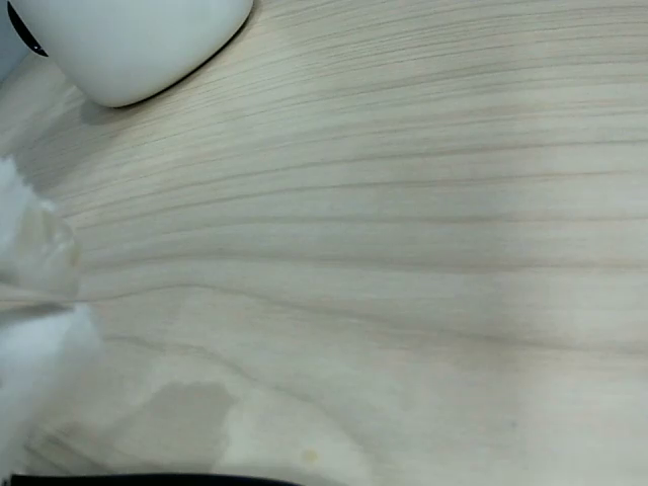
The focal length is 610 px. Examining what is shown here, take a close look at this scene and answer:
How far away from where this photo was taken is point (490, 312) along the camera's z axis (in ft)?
0.294

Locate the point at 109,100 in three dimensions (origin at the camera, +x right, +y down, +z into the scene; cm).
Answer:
(-8.8, -5.7, 19.6)

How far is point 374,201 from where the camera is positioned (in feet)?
0.379

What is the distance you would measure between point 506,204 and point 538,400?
37 mm

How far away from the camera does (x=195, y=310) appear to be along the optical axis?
0.389 feet

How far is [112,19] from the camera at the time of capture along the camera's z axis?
0.164 metres

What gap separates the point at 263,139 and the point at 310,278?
5.1 cm

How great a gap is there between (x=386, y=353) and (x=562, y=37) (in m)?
0.084

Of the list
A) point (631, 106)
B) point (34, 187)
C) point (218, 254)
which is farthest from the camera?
point (34, 187)

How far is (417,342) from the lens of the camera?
9.2 cm

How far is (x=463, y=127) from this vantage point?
0.118 m

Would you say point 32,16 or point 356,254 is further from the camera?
point 32,16

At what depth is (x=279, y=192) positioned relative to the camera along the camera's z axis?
0.426 ft

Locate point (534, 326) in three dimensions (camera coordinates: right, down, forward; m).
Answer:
(0.027, 0.010, 0.085)

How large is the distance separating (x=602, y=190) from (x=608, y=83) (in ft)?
0.098

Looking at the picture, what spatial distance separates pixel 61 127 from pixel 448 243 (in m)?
0.207

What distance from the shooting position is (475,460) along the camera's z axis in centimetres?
7.6

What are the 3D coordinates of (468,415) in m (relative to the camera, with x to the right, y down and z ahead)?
(0.016, 0.022, 0.081)

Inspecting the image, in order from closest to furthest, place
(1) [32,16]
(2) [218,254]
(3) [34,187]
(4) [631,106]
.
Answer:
(4) [631,106]
(2) [218,254]
(1) [32,16]
(3) [34,187]

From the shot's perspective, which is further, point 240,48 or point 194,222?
point 240,48

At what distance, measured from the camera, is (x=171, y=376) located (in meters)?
0.110

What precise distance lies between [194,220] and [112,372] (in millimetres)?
41
